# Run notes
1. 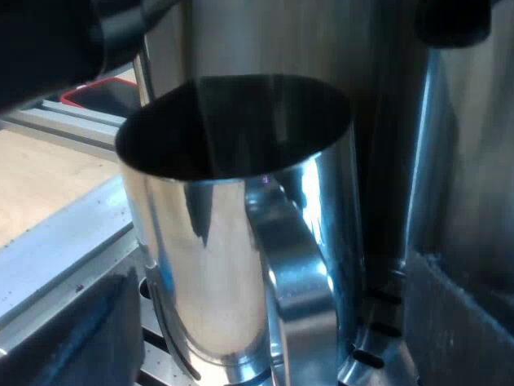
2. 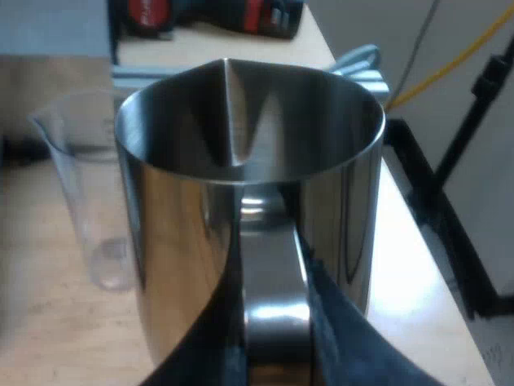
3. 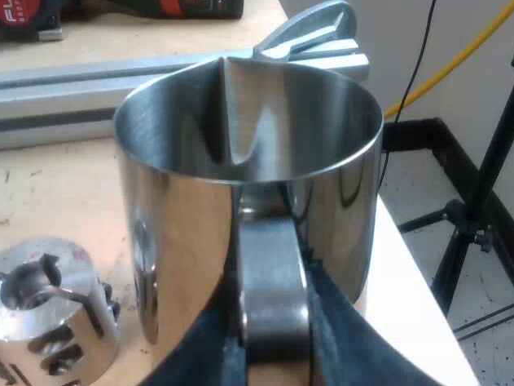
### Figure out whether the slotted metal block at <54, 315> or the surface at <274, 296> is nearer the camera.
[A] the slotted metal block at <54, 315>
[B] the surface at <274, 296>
B

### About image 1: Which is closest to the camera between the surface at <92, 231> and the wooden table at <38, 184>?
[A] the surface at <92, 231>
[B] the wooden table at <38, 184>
A

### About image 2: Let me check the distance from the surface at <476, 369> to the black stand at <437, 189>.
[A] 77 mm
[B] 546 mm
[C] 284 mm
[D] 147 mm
B

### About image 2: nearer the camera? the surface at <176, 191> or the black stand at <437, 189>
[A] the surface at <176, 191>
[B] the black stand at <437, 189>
A

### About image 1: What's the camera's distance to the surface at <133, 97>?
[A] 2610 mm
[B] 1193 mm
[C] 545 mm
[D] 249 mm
C

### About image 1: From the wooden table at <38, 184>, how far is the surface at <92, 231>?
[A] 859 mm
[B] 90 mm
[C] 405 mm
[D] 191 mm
D

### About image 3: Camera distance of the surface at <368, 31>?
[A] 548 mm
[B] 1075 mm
B

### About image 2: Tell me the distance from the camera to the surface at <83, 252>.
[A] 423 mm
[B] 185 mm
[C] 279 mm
C

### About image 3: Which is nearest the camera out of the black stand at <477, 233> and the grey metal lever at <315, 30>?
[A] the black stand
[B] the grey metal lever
B

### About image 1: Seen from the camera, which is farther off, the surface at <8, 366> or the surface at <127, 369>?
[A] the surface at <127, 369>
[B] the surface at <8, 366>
A

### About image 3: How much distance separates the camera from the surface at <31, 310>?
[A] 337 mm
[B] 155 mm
B

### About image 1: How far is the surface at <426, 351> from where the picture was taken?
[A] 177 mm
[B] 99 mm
B

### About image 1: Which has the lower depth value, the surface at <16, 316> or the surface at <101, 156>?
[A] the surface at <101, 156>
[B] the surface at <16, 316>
B

